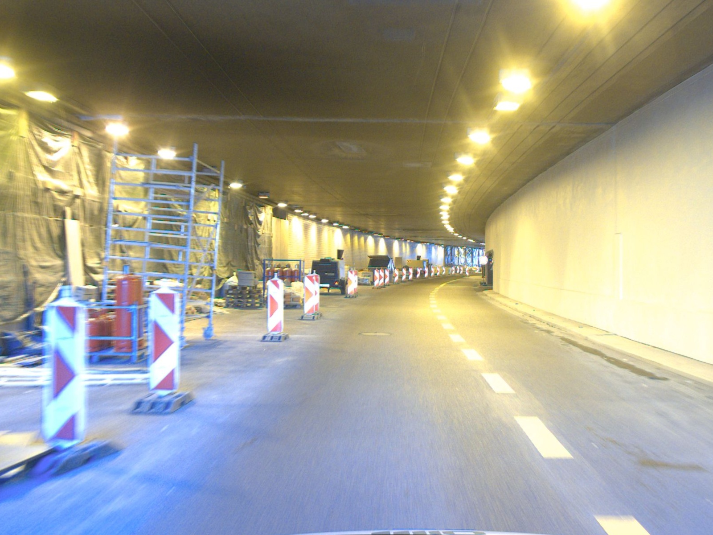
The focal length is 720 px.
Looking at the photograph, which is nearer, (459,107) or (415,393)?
(415,393)

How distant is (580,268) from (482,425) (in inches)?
491

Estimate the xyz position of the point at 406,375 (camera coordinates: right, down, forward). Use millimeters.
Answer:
(705, 1444, 10114)

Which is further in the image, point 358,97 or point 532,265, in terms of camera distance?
point 532,265

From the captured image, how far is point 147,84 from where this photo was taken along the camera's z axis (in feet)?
41.8

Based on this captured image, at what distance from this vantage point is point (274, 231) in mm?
37691

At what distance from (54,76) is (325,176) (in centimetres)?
1401

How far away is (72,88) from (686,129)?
35.2ft

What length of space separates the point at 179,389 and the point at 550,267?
1663cm

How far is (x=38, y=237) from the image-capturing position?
14479 mm

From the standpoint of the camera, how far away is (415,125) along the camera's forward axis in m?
15.9

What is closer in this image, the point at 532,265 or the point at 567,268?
the point at 567,268

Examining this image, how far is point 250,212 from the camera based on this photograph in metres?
32.6

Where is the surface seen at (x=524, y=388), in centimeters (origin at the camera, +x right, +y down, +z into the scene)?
(213, 146, 902)

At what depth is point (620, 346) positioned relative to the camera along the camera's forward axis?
43.2 feet

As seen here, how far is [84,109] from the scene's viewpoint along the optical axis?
48.4 feet

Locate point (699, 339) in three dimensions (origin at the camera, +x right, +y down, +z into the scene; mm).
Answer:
(5416, 1089, 11119)

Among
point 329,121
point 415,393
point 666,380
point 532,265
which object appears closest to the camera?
point 415,393

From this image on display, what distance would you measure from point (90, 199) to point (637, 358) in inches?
479

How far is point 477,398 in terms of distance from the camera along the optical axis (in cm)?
839

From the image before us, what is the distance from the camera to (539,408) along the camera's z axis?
7.77 meters

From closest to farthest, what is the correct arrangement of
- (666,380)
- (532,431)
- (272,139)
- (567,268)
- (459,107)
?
(532,431) < (666,380) < (459,107) < (272,139) < (567,268)

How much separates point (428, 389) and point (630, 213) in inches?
301
